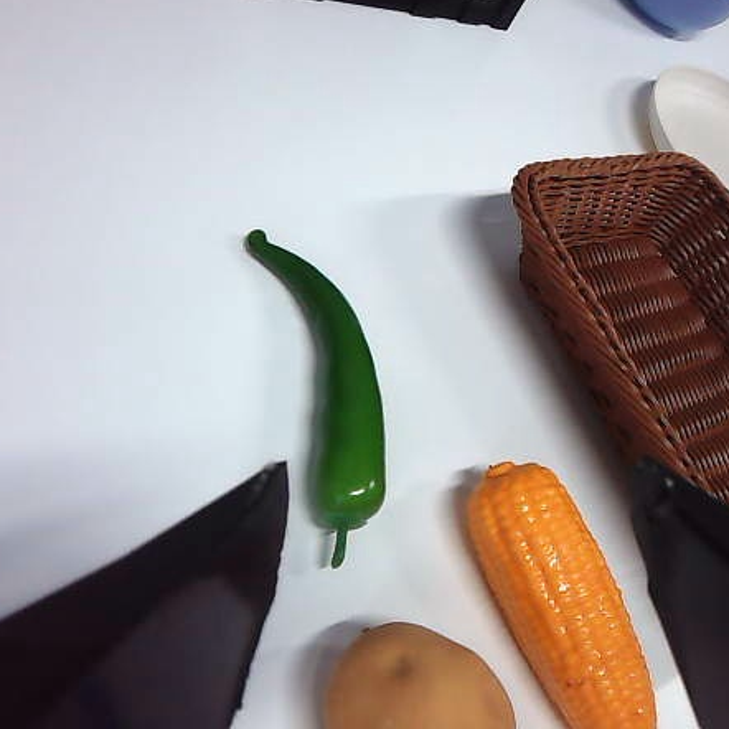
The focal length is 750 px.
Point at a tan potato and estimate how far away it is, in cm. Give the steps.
Position in the image: (418, 681)
Opposite edges: (330, 675), (495, 675)
Size in the image = 495 − 330 = 165 px
Real size ≈ 6.2 cm
Distance = focal length × real size ÷ size in the image = 750 × 6.2 ÷ 165 = 28.2 cm
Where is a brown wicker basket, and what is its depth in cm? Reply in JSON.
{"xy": [713, 352], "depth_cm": 51.2}
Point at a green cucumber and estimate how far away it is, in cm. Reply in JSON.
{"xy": [352, 401], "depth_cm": 34.9}
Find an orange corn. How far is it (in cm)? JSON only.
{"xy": [563, 599], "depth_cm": 31.9}
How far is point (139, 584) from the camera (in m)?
0.09
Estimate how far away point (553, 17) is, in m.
0.70
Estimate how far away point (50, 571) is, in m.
0.28
